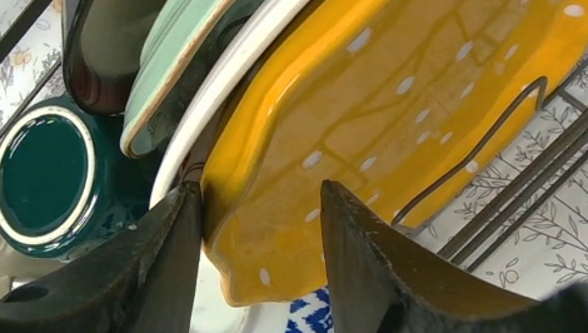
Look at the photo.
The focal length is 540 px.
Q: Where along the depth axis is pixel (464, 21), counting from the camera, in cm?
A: 18
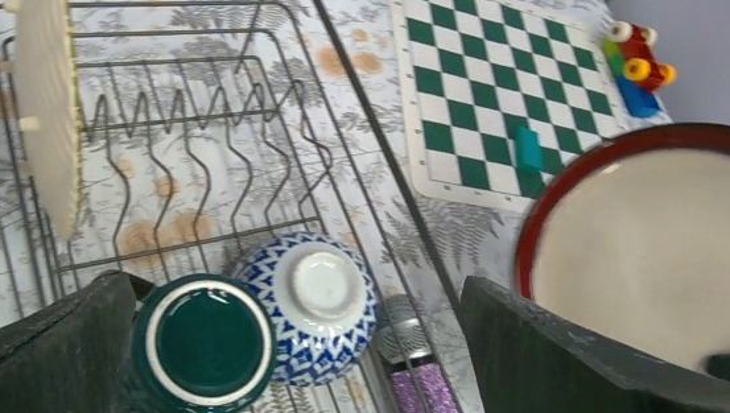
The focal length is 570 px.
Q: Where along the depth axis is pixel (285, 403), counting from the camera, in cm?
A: 41
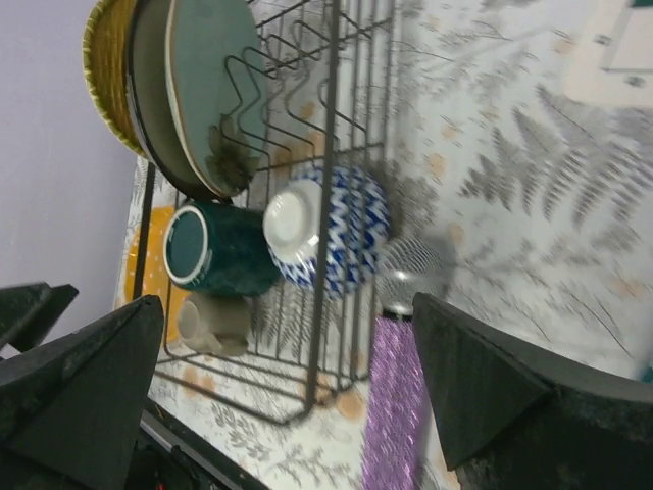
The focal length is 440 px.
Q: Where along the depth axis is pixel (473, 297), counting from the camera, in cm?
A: 32
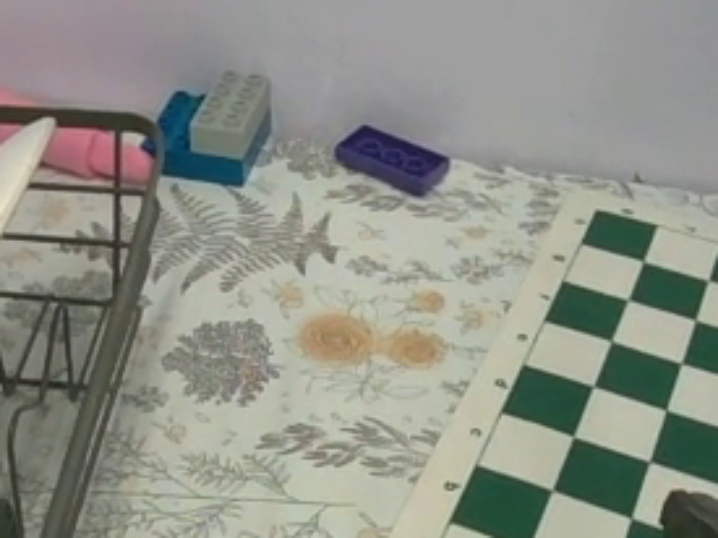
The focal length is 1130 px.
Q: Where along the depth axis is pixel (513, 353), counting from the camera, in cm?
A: 58
